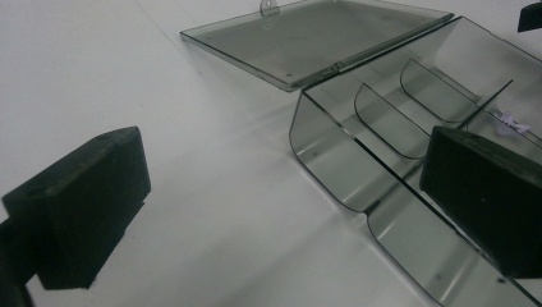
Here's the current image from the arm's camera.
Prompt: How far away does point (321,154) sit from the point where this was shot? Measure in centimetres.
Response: 14.6

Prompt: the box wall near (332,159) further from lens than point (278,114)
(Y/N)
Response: N

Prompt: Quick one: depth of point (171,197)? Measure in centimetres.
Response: 13.9

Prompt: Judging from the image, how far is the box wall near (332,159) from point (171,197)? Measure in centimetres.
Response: 8.3

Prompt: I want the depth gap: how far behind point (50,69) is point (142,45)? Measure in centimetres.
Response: 2.9

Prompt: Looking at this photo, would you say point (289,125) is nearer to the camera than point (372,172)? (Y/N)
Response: N

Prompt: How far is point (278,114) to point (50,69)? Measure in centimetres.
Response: 14.5

